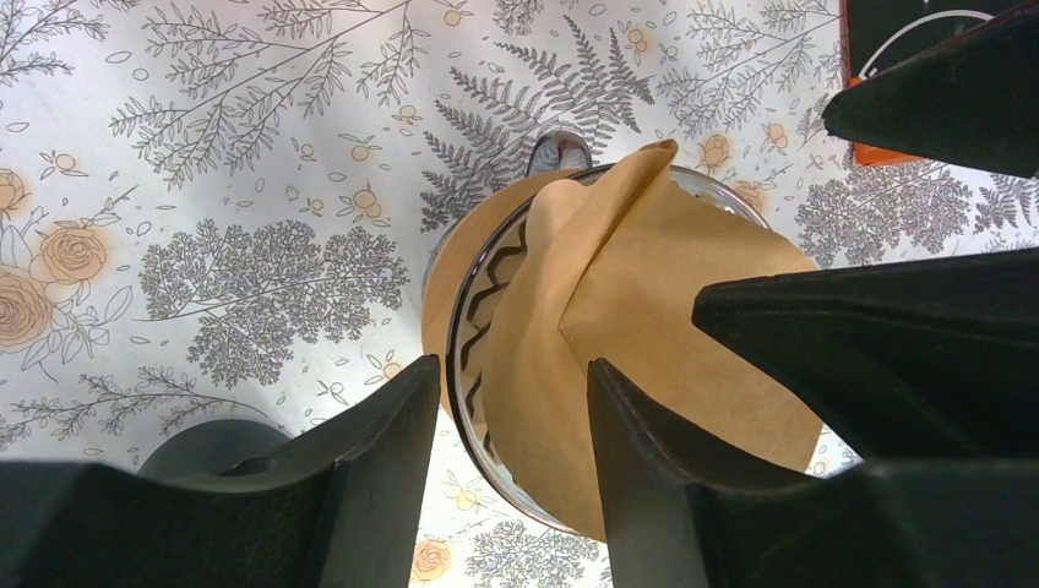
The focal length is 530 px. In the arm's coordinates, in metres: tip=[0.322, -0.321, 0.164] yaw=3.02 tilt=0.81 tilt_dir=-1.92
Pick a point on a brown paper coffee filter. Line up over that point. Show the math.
Brown paper coffee filter: pixel (629, 250)
Spot straight below the gripper: (514, 365)
Error right in the image ~ 0.029 m
Error up in the image ~ 0.033 m
Image right, in the arm's axes = (cos(yaw), sin(yaw)) = (cos(3.02), sin(3.02)) = (-0.993, 0.121)
Image up, in the arm's axes = (-sin(yaw), cos(yaw)) = (-0.121, -0.993)
Move = error right * image right + error up * image up = 0.029 * (-0.993, 0.121) + 0.033 * (-0.121, -0.993) = (-0.033, -0.029) m
New position = tip + move = (0.322, -0.321) + (-0.033, -0.029) = (0.289, -0.350) m
Distance to move = sqrt((-0.033)**2 + (-0.029)**2) = 0.044 m
Lined up to begin with (within 0.02 m)? 0.044 >= 0.02, so no
